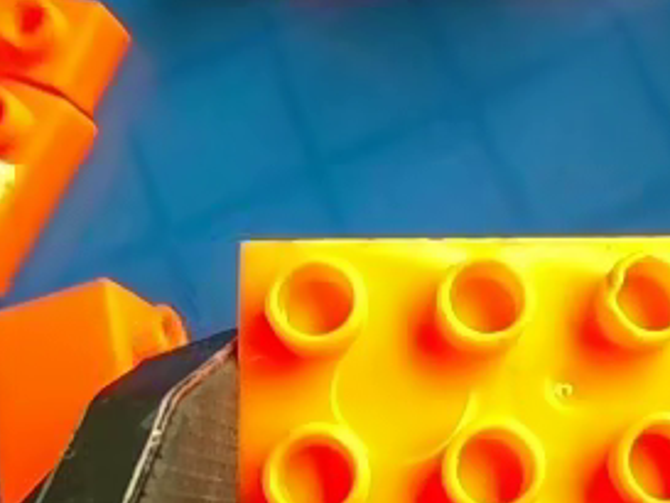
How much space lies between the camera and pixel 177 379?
0.087m

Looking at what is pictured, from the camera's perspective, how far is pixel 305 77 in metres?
0.153

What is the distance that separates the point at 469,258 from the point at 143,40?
0.089 metres

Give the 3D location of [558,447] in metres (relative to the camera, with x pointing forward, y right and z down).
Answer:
(0.090, 0.021, 0.019)

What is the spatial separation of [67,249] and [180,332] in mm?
26

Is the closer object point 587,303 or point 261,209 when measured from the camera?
point 587,303

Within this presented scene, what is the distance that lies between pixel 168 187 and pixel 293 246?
2.32 inches

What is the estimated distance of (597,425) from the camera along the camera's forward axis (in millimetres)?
91

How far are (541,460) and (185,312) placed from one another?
7.1 centimetres

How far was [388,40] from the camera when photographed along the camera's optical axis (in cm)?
15.2

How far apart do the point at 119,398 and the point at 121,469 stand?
1.2 centimetres

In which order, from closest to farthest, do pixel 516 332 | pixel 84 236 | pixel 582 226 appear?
pixel 516 332 < pixel 582 226 < pixel 84 236

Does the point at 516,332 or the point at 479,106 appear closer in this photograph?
the point at 516,332

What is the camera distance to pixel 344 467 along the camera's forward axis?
0.093 m

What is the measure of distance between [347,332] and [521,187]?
5.4cm

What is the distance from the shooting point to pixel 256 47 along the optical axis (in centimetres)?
15.8

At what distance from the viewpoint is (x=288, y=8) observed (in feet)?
0.520

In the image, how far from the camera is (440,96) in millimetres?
146

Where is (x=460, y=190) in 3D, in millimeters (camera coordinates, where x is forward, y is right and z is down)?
(140, 18, -9)

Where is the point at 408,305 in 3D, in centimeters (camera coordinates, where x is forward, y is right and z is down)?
(9.6, 0.7, 0.5)

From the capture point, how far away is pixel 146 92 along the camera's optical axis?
16.0 centimetres

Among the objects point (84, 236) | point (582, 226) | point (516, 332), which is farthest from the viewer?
point (84, 236)

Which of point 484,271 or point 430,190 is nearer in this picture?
point 484,271
